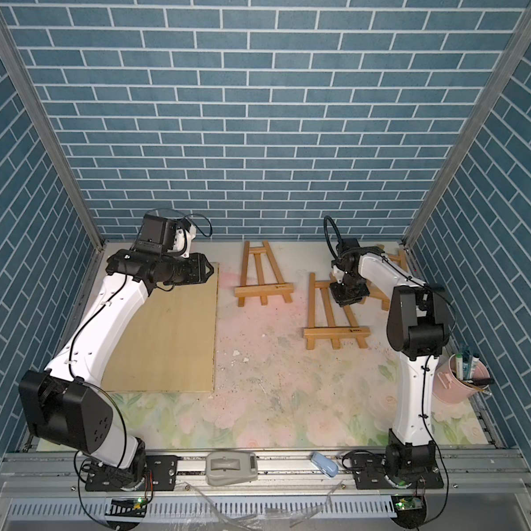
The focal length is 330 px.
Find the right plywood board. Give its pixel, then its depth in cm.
(168, 345), 94.0 cm
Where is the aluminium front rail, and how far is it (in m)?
(302, 490), 0.737 m
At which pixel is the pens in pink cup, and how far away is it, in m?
(466, 362), 0.824 m
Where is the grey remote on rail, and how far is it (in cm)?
(223, 468), 71.9 cm
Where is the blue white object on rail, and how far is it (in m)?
(326, 465), 0.752 m
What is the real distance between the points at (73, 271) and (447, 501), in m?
1.185
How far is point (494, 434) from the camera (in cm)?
86.2
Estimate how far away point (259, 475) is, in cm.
76.1
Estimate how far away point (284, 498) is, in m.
0.726
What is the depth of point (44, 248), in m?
0.933
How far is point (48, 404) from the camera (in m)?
0.436
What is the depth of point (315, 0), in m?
0.711
